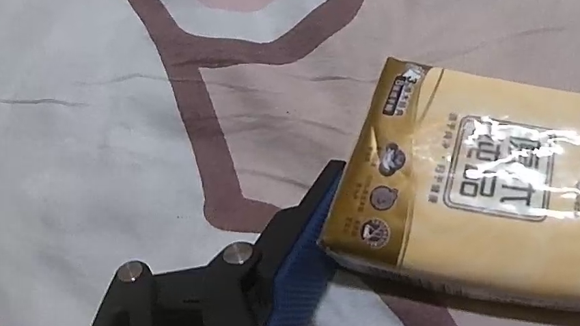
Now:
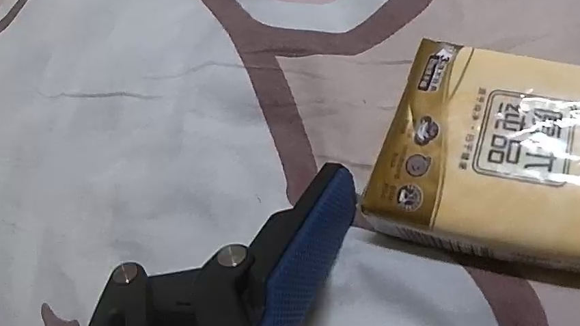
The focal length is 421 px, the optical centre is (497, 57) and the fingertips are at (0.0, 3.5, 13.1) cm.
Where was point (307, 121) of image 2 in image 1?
[230, 136]
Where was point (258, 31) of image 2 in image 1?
[184, 40]
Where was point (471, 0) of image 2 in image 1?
[403, 9]
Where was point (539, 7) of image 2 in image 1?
[473, 16]
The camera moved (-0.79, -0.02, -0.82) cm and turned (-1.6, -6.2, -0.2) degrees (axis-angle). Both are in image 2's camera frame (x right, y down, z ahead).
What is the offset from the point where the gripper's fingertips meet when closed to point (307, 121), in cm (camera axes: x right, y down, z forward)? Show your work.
In image 1: (230, 136)
Lens distortion: too large to triangulate
Depth by eye ≈ 11.8 cm
Right of the camera ≈ -5.8 cm
Down from the camera ≈ 1.9 cm
From the fingertips = (right, down, depth) - fingertips = (-5.8, 1.9, 11.8) - (0.0, 3.5, 13.1) = (-5.8, -1.6, -1.3) cm
Between the fingers? no
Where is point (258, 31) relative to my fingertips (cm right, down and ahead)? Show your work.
In image 1: (184, 40)
Lens distortion: too large to triangulate
Depth by eye ≈ 13.5 cm
Right of the camera ≈ -8.7 cm
Down from the camera ≈ -1.0 cm
From the fingertips = (right, down, depth) - fingertips = (-8.7, -1.0, 13.5) - (0.0, 3.5, 13.1) = (-8.7, -4.5, 0.4) cm
Between the fingers? no
